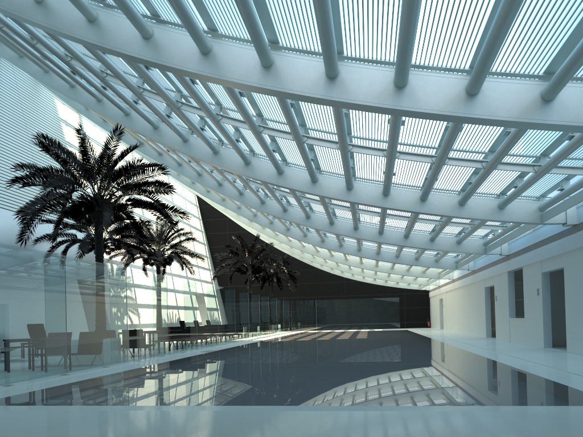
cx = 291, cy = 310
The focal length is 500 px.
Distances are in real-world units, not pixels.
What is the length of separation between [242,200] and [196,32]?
1307 cm

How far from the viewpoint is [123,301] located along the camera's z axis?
13.8 metres

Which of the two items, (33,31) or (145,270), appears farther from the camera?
(145,270)

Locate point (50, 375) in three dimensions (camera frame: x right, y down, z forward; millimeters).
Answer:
(-5126, 1386, 10578)

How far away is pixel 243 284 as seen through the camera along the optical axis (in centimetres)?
4526

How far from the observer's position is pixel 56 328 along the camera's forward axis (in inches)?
425

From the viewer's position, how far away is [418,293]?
141 feet

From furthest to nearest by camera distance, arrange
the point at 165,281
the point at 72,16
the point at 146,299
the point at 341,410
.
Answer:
1. the point at 165,281
2. the point at 146,299
3. the point at 72,16
4. the point at 341,410

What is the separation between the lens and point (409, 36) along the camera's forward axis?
556 cm

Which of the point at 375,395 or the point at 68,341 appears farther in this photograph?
the point at 68,341

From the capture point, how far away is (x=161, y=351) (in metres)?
16.2

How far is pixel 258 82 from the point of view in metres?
7.11

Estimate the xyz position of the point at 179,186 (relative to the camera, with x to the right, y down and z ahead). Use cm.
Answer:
(-942, -1048, 4178)

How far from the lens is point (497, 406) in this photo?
5948 millimetres

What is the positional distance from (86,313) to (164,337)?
15.2 ft

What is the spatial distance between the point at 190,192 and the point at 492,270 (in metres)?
30.8

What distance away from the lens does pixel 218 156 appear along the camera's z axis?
44.6 feet

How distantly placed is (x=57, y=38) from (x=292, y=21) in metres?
5.53

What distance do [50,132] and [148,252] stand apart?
841 centimetres

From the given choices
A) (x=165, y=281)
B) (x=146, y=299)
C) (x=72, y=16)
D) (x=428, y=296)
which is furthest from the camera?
(x=428, y=296)

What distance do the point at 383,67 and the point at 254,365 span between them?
7422mm

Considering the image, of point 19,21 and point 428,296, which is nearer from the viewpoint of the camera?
point 19,21

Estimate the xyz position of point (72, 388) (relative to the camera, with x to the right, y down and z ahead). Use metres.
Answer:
(-3.84, 1.37, 8.70)
